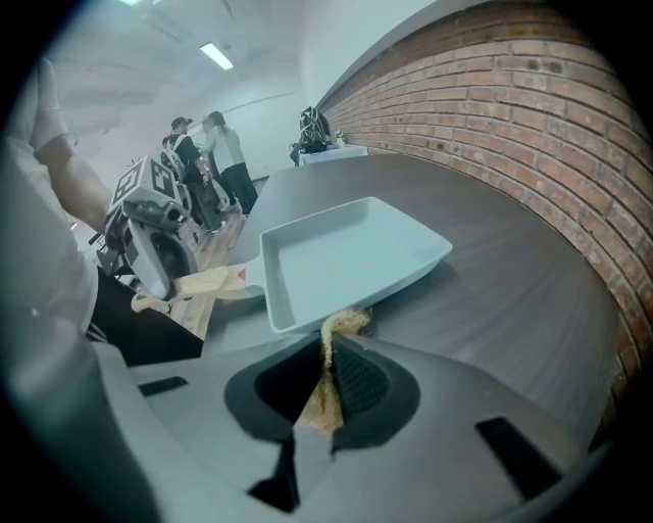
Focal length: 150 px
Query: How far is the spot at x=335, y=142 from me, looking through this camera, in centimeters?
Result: 134.2 centimeters
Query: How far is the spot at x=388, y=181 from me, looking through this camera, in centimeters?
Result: 41.2 centimeters
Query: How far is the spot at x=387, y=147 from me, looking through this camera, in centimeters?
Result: 90.5 centimeters
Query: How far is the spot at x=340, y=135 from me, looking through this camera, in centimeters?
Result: 147.7 centimeters
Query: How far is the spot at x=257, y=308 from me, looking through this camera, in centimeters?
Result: 17.0 centimeters
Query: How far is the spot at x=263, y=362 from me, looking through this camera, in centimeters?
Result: 6.4 centimeters
